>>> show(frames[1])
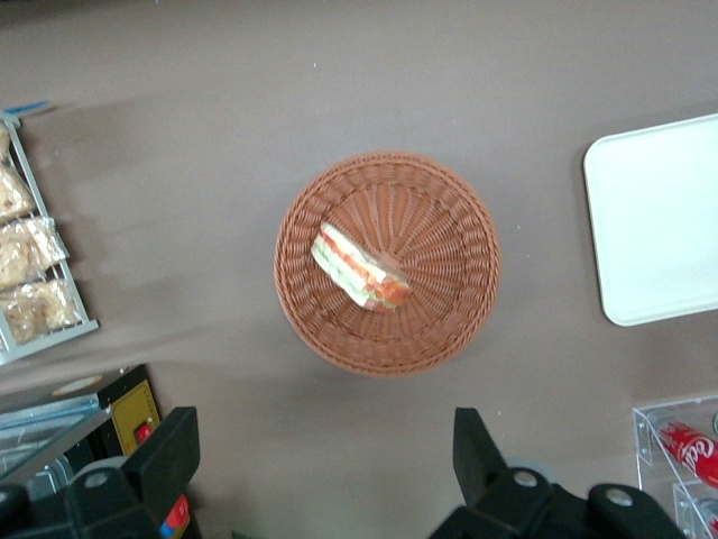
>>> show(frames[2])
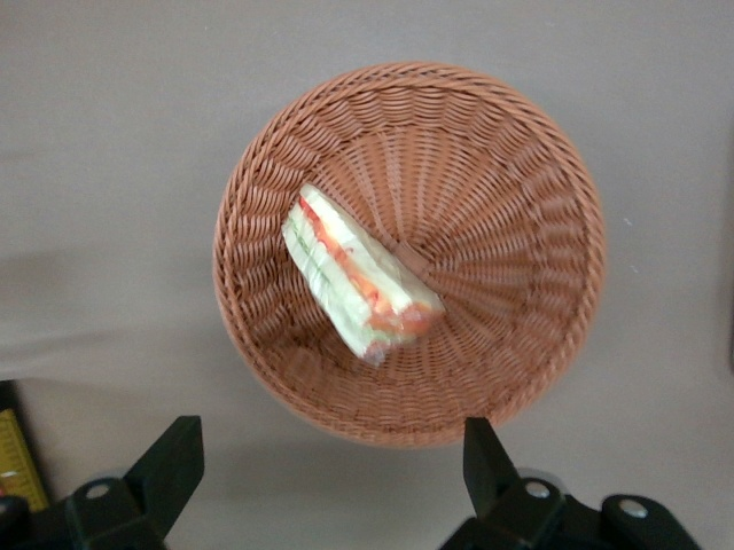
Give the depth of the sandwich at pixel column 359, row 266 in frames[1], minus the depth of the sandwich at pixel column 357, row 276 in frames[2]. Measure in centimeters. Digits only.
23.0
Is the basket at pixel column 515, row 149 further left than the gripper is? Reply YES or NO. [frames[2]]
NO
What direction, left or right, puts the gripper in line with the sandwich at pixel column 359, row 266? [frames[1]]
right
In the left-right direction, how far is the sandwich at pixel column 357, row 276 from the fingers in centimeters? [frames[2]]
right: 0.5
